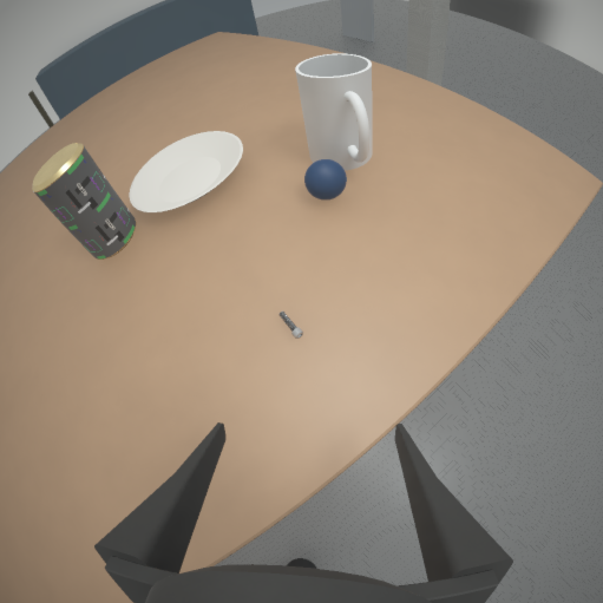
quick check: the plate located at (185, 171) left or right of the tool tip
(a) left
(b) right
a

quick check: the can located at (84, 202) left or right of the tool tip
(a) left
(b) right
a

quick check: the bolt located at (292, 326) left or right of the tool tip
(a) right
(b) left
b

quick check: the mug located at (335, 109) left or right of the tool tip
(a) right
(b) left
a

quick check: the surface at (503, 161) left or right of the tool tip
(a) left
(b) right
b

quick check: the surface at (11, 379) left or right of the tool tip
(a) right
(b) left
b

